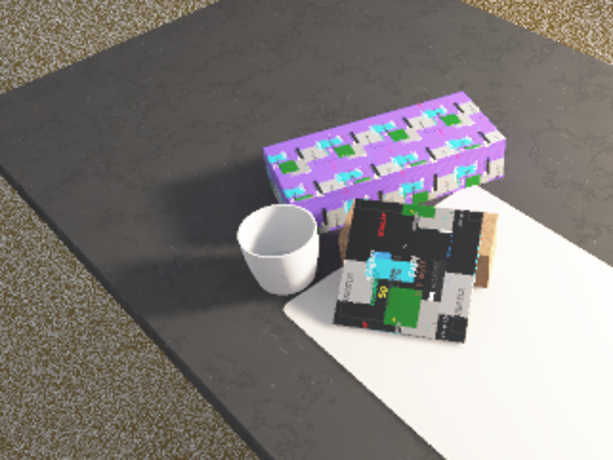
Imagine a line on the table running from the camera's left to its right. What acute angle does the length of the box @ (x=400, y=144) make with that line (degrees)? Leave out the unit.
18
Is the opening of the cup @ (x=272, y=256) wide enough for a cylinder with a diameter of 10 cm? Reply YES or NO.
NO.
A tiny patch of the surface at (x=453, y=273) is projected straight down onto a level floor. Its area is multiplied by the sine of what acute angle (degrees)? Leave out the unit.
59
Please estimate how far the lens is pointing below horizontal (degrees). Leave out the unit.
42
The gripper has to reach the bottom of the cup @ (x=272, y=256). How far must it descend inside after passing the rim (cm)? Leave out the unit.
5
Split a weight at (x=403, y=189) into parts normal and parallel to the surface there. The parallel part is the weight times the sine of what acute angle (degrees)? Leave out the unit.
90
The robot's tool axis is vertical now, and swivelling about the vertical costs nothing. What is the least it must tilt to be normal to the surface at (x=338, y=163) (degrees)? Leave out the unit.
0
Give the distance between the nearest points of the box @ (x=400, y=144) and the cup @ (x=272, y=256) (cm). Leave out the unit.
1
